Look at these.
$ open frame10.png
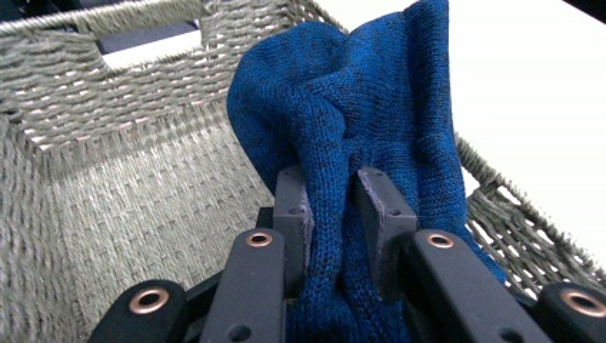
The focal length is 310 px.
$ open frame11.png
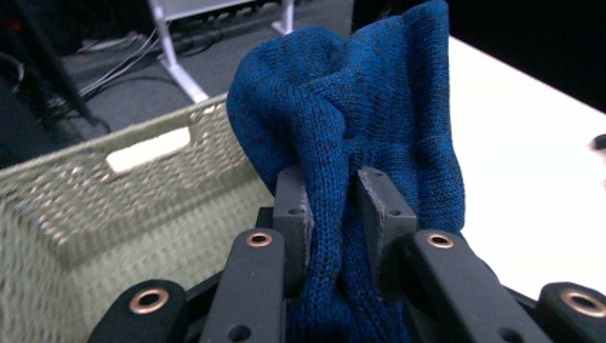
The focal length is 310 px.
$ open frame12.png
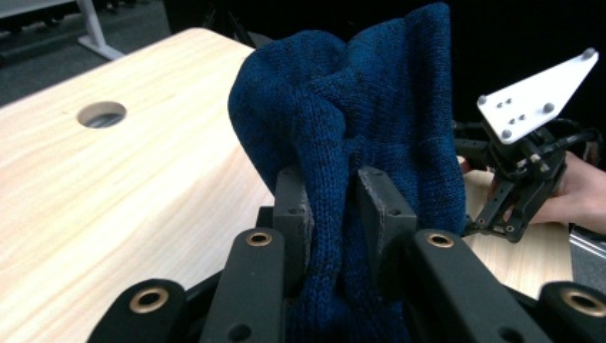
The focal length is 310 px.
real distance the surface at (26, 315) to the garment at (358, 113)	10.5 inches.
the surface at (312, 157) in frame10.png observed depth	3.6 inches.
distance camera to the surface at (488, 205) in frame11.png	15.9 inches.
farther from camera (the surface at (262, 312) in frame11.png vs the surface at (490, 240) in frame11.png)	The surface at (490, 240) in frame11.png.
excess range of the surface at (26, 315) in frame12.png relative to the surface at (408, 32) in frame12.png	3.7 inches.
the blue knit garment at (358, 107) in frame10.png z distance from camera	4.0 inches.
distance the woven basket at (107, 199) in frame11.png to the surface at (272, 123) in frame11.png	11.5 inches.
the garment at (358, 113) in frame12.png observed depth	4.1 inches.
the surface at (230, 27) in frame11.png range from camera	79.5 inches.
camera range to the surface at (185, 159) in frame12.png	13.0 inches.
